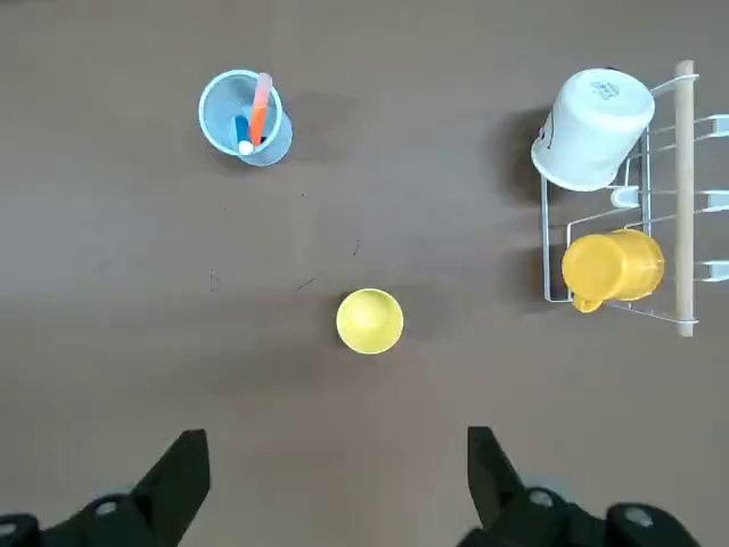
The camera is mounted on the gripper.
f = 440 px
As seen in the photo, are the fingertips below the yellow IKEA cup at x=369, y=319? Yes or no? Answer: Yes
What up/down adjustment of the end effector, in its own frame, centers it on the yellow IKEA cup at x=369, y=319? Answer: Down by 1.9 inches
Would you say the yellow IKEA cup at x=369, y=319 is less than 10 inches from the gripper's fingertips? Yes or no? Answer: No
